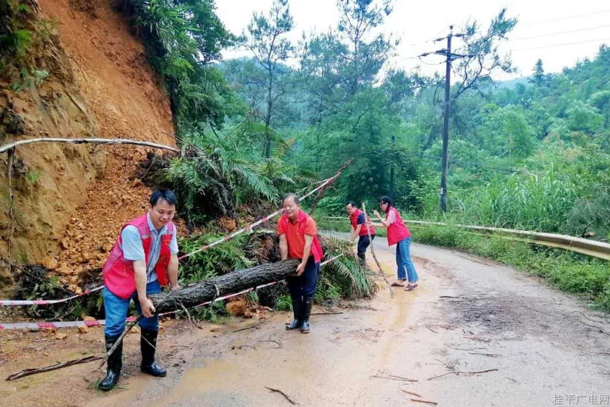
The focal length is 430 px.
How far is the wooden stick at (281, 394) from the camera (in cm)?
382.4
